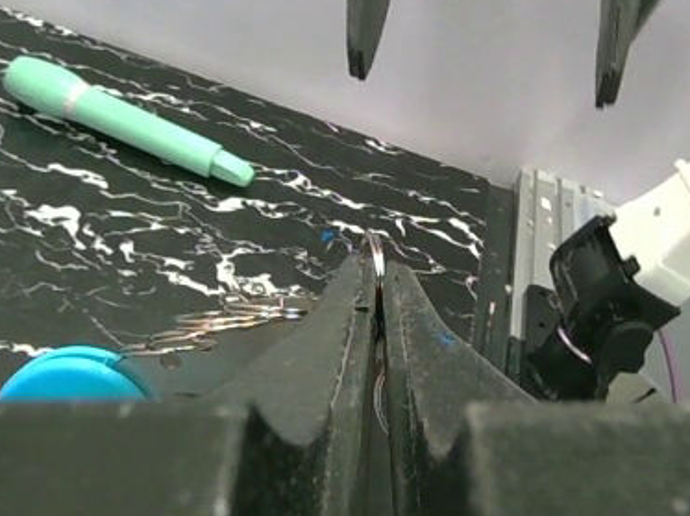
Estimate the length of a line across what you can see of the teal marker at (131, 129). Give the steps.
Actual size ≈ 23.4 cm
Edge pixels: (7, 68), (245, 185)
Size in pixels = √((245 - 7)² + (185 - 68)²) = 265 px
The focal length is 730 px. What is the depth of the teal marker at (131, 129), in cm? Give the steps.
Distance from the camera = focal length · actual size / size in pixels = 730 · 23.4 / 265 = 64.5 cm
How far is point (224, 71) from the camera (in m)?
0.798
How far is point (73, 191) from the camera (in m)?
0.600
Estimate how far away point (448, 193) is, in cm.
75.6
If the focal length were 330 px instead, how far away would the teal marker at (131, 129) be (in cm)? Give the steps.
Distance from the camera = focal length · actual size / size in pixels = 330 · 23.4 / 265 = 29.1 cm
